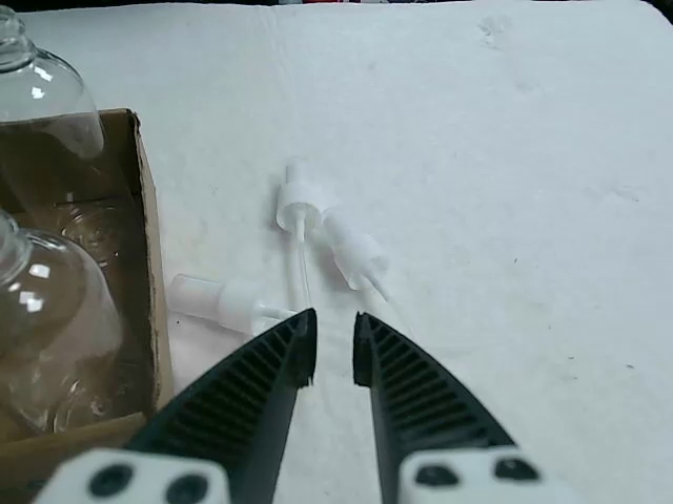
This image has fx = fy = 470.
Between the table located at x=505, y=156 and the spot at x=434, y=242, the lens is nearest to the spot at x=434, y=242.
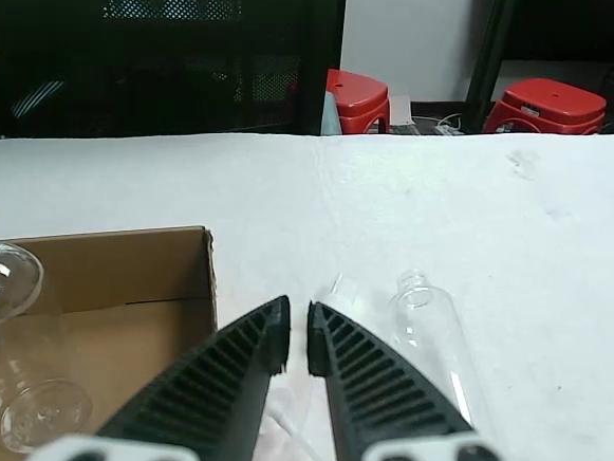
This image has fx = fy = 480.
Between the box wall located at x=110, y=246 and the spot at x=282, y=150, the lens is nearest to the box wall located at x=110, y=246.
